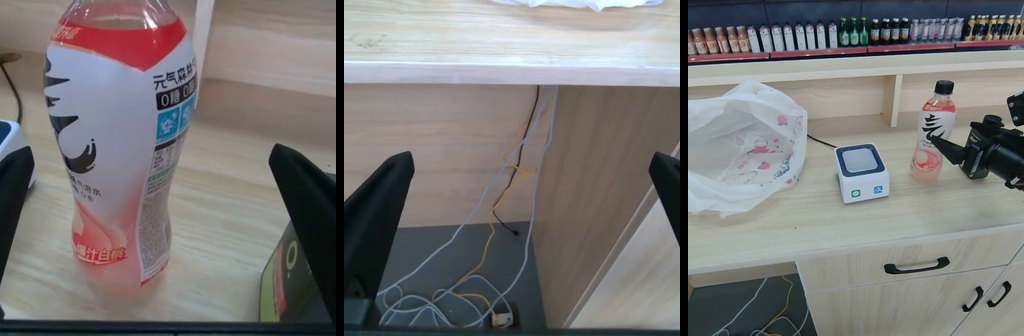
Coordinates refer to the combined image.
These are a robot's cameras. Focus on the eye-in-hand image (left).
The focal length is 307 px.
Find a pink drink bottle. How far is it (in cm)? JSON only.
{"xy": [113, 140], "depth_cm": 11.5}
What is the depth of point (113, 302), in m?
0.224
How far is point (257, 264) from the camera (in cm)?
24.3
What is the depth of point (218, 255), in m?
0.250
